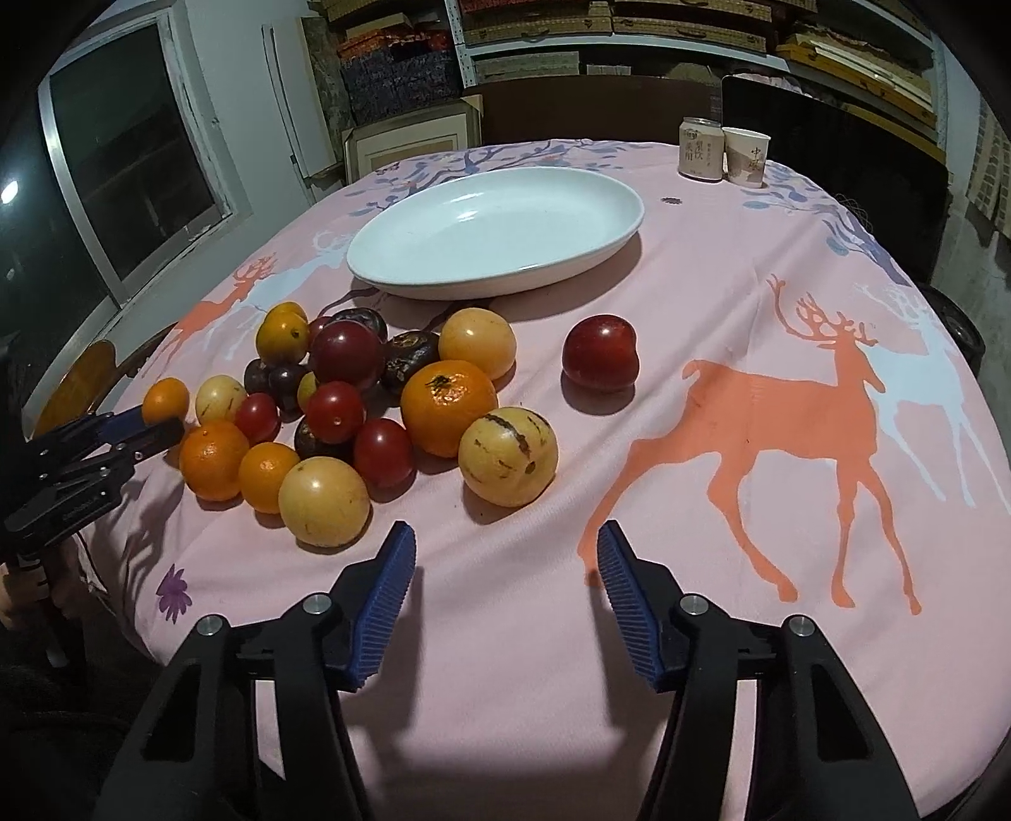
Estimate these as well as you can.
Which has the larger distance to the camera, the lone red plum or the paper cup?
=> The paper cup
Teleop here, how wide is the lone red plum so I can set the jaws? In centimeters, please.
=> 3.6 cm
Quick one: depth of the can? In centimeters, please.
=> 37.3 cm
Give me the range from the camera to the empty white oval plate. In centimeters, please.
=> 32.6 cm
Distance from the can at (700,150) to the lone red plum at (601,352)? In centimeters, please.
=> 44.9 cm
